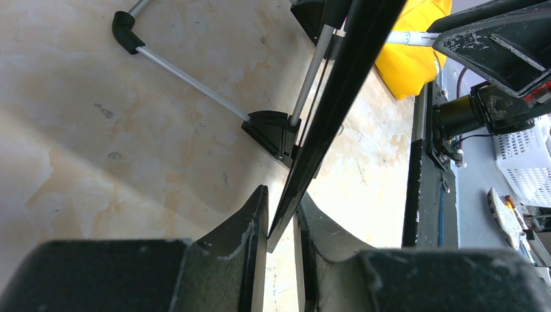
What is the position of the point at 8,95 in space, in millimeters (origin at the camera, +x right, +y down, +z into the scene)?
(-124, -28, 126)

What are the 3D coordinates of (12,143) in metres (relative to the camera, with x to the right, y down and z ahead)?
(-0.119, -0.006, 0.123)

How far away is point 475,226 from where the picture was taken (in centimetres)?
50.2

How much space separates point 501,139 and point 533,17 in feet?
2.476

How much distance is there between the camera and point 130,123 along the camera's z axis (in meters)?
0.159

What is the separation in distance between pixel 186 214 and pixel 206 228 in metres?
0.016

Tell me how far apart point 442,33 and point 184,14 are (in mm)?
187

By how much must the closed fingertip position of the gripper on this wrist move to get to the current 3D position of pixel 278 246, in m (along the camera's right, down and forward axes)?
(-0.001, 0.048, 0.059)

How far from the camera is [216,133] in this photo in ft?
0.643

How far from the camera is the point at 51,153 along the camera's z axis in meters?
0.131

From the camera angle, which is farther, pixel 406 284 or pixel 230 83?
pixel 230 83

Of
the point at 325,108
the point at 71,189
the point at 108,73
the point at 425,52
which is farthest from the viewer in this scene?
the point at 425,52

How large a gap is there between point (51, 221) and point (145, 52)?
0.353 feet

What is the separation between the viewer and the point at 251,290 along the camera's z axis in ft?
0.214

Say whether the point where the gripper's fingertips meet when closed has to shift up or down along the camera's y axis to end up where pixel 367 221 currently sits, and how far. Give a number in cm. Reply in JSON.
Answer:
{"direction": "down", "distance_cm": 4.9}

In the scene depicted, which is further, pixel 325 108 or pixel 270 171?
pixel 270 171

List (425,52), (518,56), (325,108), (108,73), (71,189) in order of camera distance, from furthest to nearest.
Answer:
(425,52) → (518,56) → (108,73) → (71,189) → (325,108)

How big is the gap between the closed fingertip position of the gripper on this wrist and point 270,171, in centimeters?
7.2

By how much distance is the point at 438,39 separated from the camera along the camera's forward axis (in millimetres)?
200

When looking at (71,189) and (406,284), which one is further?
(71,189)

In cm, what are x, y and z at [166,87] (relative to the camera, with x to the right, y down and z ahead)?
(-7.3, -4.4, 18.0)

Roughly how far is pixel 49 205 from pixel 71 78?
0.215 feet

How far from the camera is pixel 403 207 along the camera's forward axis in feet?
1.155

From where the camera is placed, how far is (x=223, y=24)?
0.744ft

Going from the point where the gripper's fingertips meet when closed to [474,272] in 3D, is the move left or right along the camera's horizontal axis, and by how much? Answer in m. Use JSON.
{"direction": "right", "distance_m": 0.022}

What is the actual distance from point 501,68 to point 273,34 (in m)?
0.191

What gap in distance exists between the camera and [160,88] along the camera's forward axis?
0.580 feet
